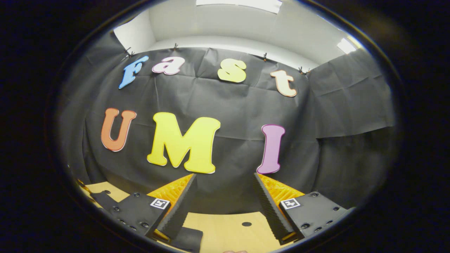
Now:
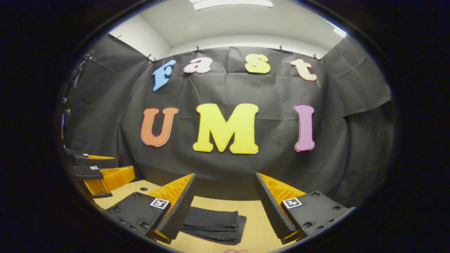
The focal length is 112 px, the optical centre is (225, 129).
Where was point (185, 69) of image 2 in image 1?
[153, 68]
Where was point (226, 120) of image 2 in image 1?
[183, 134]
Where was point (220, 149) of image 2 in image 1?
[174, 165]
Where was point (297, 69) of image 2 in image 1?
[276, 81]
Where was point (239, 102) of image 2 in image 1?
[200, 115]
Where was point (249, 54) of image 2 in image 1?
[226, 59]
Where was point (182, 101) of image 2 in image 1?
[142, 104]
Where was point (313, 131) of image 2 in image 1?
[280, 154]
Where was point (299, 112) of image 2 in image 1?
[266, 134]
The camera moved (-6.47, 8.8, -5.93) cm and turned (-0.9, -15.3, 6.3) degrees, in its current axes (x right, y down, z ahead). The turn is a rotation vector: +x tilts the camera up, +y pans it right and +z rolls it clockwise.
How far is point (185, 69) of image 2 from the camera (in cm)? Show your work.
Same point in image 1: (153, 68)
Lens distortion: too large to triangulate
Depth: about 73.3 cm
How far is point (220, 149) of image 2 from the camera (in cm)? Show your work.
Same point in image 1: (174, 165)
Lens distortion: too large to triangulate
Depth: about 58.3 cm
